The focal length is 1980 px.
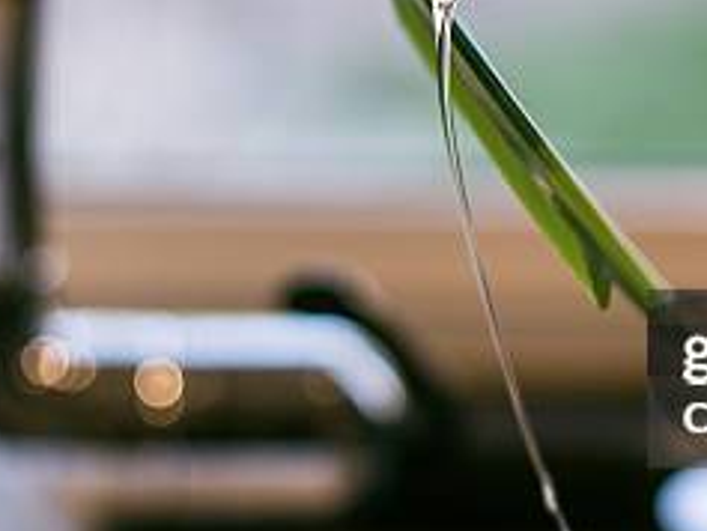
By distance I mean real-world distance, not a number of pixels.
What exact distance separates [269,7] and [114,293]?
15cm

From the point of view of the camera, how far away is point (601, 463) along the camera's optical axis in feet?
2.76

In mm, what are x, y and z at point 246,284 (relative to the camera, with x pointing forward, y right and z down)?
(910, -49, 9)

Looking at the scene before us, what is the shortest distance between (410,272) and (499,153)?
0.47 meters

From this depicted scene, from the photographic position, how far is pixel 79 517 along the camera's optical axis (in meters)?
0.69

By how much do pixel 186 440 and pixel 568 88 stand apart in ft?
0.92

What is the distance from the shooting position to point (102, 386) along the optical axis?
66 centimetres

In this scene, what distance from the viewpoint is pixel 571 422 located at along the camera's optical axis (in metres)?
0.86

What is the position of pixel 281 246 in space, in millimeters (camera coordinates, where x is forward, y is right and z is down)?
(914, -33, -9)

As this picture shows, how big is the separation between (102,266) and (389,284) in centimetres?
13

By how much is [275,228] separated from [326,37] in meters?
0.09

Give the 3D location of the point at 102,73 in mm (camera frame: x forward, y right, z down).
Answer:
(936, -117, -90)

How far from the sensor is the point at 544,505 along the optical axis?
2.80 ft

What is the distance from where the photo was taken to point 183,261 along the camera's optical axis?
3.02 feet

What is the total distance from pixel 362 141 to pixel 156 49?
106 mm

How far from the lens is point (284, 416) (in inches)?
25.8

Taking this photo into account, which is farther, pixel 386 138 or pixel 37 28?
pixel 386 138

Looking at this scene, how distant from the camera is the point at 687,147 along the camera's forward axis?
90 centimetres

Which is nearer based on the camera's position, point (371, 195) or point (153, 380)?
point (153, 380)

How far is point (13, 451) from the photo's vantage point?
678mm

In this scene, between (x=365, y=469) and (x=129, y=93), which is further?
(x=129, y=93)
